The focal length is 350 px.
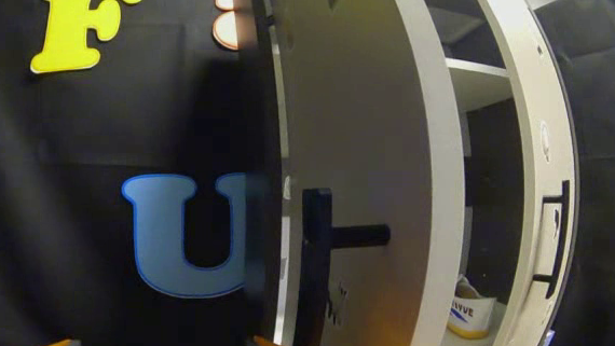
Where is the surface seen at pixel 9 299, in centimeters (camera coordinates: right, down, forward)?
(-65.7, 35.3, 52.6)

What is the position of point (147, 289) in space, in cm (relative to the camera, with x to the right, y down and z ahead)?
(-33.6, 29.9, 66.3)

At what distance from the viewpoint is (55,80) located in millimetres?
609

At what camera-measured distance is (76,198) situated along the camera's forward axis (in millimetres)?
619

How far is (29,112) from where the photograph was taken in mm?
584

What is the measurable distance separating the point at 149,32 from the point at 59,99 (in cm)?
28.2

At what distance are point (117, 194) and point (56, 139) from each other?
205 mm

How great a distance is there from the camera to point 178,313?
68.3cm

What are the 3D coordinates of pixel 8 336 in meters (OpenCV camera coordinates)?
(-0.666, 0.475, 0.506)

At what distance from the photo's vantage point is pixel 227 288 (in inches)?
28.35

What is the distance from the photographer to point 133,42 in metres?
0.677

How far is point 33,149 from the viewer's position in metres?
0.584

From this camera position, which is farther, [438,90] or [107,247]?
[107,247]

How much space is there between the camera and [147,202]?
67.2 cm

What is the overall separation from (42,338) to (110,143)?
587mm

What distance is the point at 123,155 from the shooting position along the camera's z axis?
2.163 ft

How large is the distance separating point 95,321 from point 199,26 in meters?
0.846

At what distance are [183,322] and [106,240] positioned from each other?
284 mm

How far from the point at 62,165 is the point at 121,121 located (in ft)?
0.589

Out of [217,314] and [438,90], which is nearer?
[438,90]

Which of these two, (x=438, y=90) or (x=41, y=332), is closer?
(x=438, y=90)
